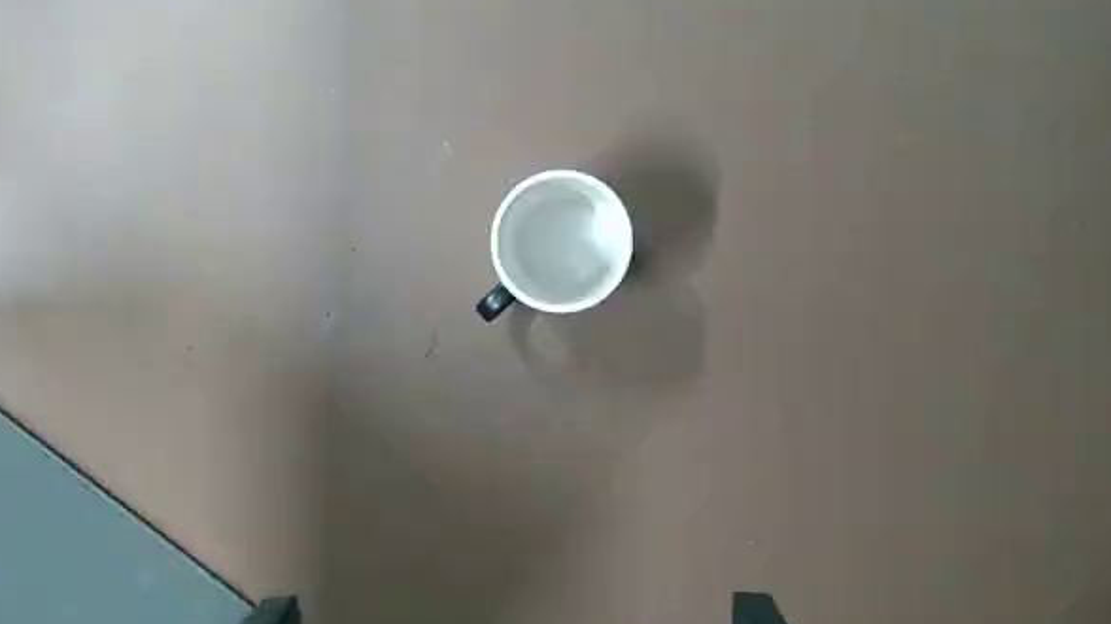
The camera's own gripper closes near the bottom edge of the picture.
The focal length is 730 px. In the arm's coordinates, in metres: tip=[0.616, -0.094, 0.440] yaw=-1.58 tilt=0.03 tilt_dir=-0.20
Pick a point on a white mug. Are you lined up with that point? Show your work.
White mug: pixel (564, 227)
Going straight down, the gripper lands at: (551, 368)
Gap right in the picture ≈ 0.010 m
Gap up in the picture ≈ 0.111 m
Picture right, in the arm's axes = (cos(yaw), sin(yaw)) = (cos(-1.58), sin(-1.58)) = (-0.009, -1.000)
Picture up, in the arm's axes = (-sin(yaw), cos(yaw)) = (1.000, -0.009)
Move = gap right · picture right + gap up · picture up = 0.010 · (-0.009, -1.000) + 0.111 · (1.000, -0.009) = (0.111, -0.011) m
Target = tip + move = (0.616, -0.094) + (0.111, -0.011) = (0.727, -0.105) m
Distance to move = √(0.111² + (-0.011)²) = 0.112 m
Lined up (within 0.02 m)? 0.112 ≥ 0.02, so no
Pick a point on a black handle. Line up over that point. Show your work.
Black handle: pixel (499, 299)
Going straight down, the gripper lands at: (551, 368)
Gap right in the picture ≈ -0.036 m
Gap up in the picture ≈ 0.057 m
Picture right, in the arm's axes = (cos(yaw), sin(yaw)) = (cos(-1.58), sin(-1.58)) = (-0.009, -1.000)
Picture up, in the arm's axes = (-sin(yaw), cos(yaw)) = (1.000, -0.009)
Move = gap right · picture right + gap up · picture up = -0.036 · (-0.009, -1.000) + 0.057 · (1.000, -0.009) = (0.057, 0.035) m
Target = tip + move = (0.616, -0.094) + (0.057, 0.035) = (0.673, -0.059) m
Distance to move = √(0.057² + 0.035²) = 0.067 m
Lined up already (within 0.02 m)? 0.067 ≥ 0.02, so no
